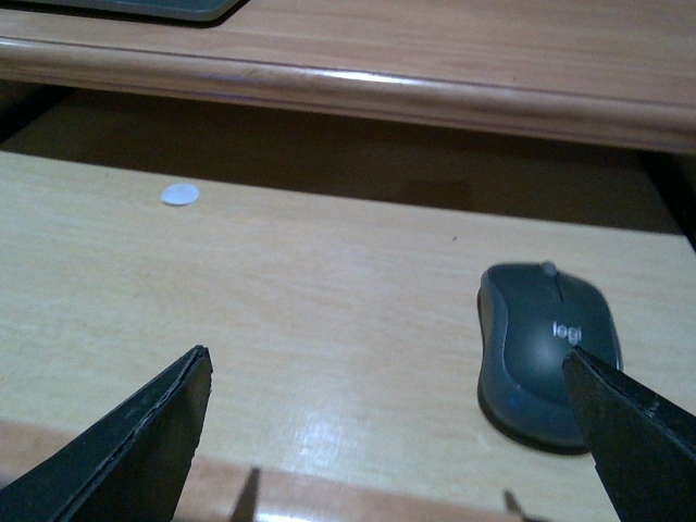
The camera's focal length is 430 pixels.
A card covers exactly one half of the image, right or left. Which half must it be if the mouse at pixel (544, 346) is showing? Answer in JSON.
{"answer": "left"}
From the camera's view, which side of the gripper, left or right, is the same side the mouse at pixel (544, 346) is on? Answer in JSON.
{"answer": "right"}
